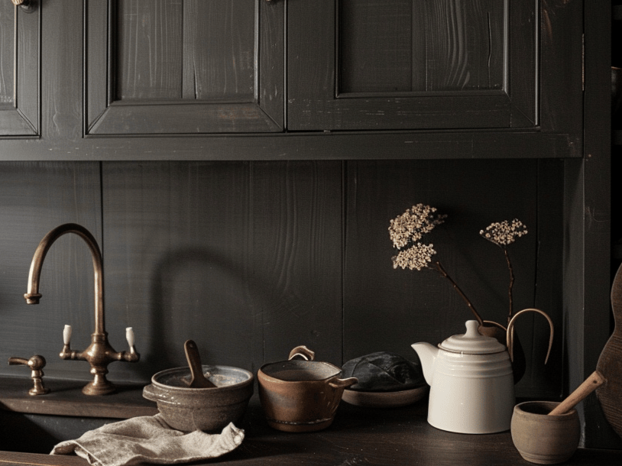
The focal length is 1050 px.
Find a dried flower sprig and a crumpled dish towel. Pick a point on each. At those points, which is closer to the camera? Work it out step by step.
Dried flower sprig: at (418, 250), depth ~ 202.5 cm
Crumpled dish towel: at (148, 444), depth ~ 172.9 cm
Depths: 172.9 < 202.5
Closer to the camera: crumpled dish towel
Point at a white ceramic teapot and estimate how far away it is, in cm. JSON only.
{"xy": [468, 382], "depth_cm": 180.7}
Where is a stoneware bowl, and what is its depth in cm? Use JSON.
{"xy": [201, 399], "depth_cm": 178.4}
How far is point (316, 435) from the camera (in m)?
1.828
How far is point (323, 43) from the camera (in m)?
1.818
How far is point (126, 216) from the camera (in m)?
2.209
